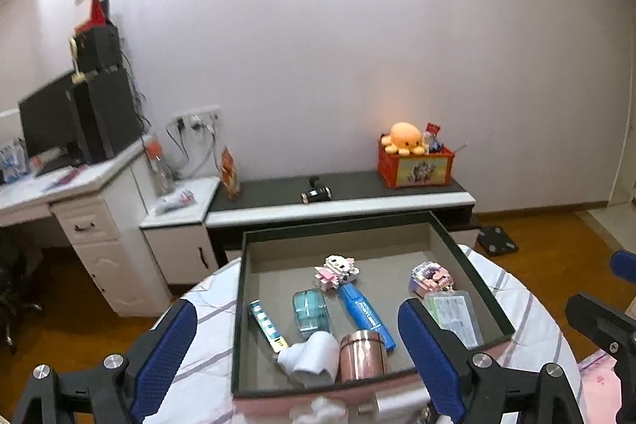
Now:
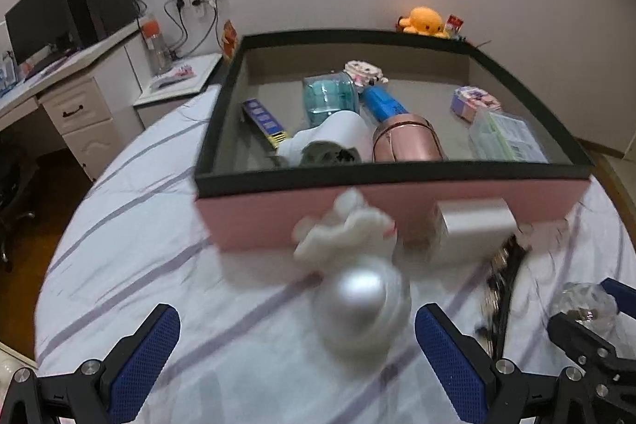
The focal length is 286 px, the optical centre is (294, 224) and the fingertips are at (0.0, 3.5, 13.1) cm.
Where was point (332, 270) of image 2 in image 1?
out of view
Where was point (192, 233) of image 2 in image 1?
[226, 405]
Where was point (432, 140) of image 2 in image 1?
[378, 352]
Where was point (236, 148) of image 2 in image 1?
[249, 348]
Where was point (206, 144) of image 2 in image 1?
[234, 366]
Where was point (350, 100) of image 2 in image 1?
[325, 318]
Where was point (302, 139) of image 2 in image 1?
[293, 355]
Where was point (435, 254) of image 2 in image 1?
[377, 417]
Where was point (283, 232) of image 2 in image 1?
[284, 410]
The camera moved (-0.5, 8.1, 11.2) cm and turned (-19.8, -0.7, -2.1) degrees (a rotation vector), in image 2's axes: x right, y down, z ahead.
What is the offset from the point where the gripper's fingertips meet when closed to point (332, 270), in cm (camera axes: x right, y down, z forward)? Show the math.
Match in image 1: out of view, so can't triangulate
Estimated depth: about 12.5 cm
Right of the camera = (x - centre x) * depth / focal length = (332 - 294) * 12.5 / 286 = 1.7 cm
Down from the camera = (y - centre y) * depth / focal length = (270 - 224) * 12.5 / 286 = 2.0 cm
Offset = (right, down, depth) - fingertips = (1.7, 2.0, 12.5) - (0.0, 3.5, 13.1) = (1.7, -1.5, -0.6) cm
Between the fingers? maybe
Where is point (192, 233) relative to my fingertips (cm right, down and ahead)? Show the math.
Match in image 1: (226, 405)
Lens distortion: too large to triangulate
Estimated depth: about 17.5 cm
Right of the camera: about -6.5 cm
Down from the camera: about 0.6 cm
Offset = (right, down, depth) - fingertips = (-6.5, 0.6, 17.5) - (0.0, 3.5, 13.1) = (-6.5, -2.9, 4.4) cm
Between the fingers? no
